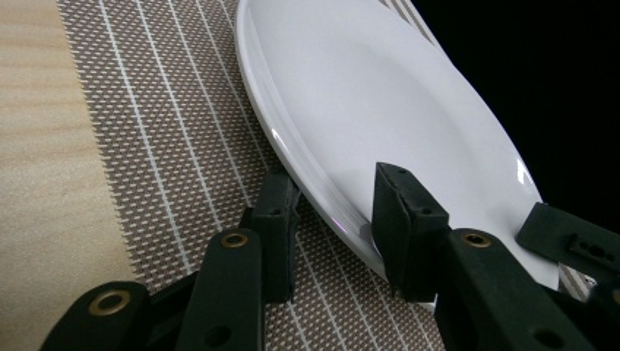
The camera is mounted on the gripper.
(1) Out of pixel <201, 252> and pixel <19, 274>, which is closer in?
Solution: Pixel <19, 274>.
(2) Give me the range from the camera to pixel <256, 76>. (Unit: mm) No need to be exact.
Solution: 97 millimeters.
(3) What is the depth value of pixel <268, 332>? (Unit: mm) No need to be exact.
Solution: 92 millimeters.
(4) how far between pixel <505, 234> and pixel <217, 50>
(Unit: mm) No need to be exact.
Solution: 174 millimeters.
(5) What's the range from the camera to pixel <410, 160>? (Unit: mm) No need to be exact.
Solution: 177 millimeters.
